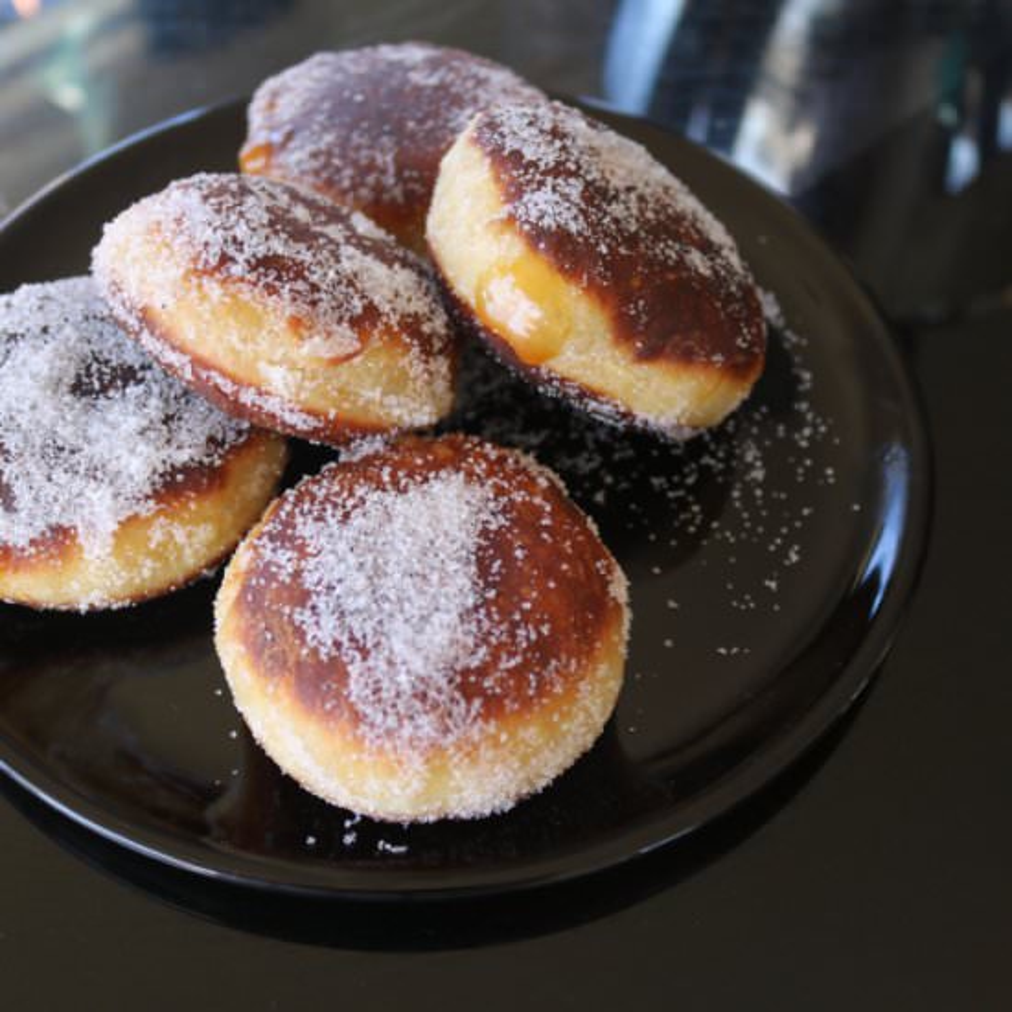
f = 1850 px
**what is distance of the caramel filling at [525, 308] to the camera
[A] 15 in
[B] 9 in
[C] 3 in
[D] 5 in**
[A]

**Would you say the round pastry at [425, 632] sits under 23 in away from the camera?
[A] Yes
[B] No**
[A]

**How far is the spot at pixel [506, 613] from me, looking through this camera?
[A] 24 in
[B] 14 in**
[B]

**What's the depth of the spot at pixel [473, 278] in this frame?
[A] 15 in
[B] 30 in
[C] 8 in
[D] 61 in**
[A]

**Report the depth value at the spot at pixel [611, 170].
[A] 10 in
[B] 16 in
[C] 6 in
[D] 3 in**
[B]

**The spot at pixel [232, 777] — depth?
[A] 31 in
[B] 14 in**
[B]

